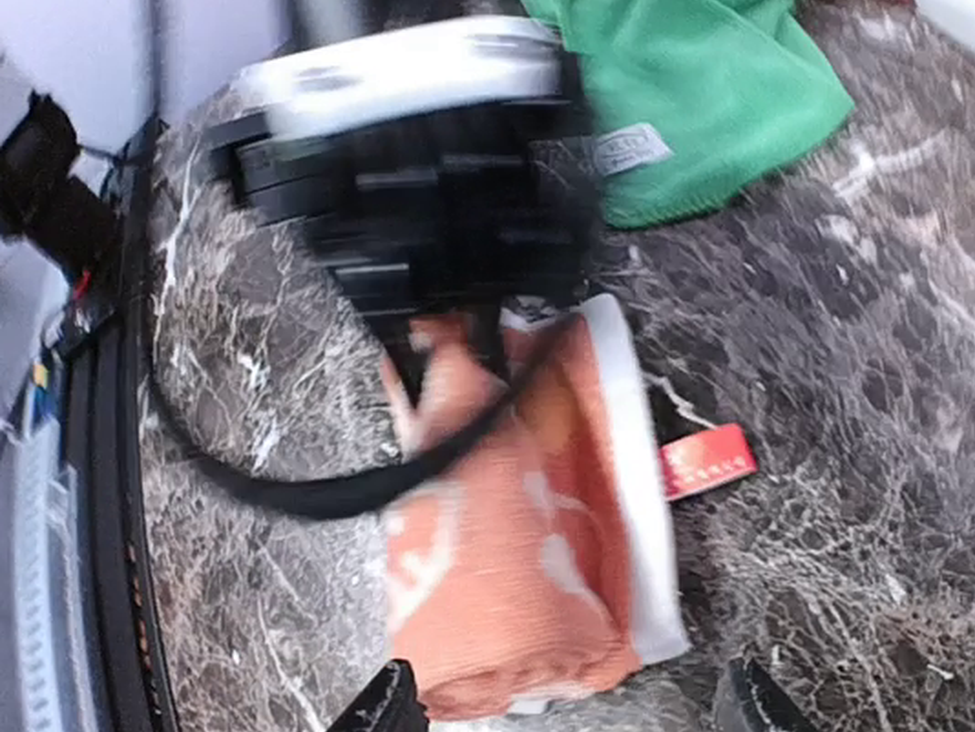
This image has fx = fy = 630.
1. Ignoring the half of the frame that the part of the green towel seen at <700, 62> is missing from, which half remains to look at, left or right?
right
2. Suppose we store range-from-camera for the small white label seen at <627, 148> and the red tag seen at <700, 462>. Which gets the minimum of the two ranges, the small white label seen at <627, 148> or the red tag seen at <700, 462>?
the red tag
